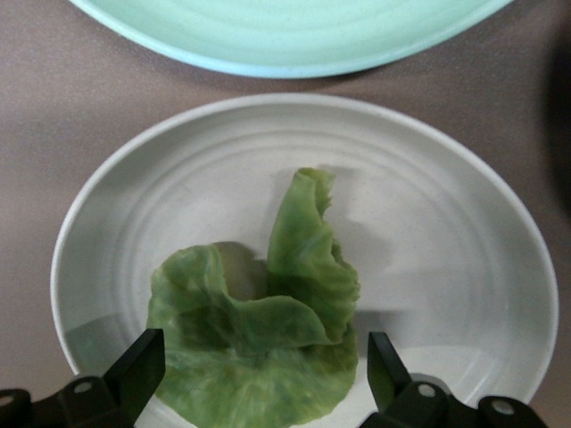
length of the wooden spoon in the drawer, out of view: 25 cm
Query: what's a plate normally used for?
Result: it's normally used for holding and serving food.
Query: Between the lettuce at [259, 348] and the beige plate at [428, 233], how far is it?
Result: About 8.3 cm
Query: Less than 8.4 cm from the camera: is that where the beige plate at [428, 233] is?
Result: No
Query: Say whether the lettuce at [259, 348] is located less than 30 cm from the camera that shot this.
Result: Yes
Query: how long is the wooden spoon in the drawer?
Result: 25 cm
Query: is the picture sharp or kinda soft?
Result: it's a bit soft and grainy, with fairly dim lighting.
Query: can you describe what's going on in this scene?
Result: a crinkled green leaf that looks like lettuce sits on an off-white plate, with part of a mint-green plate at the top of the view. both are on a brownish-grey surface. two black gripper fingers reach in from the bottom corners.
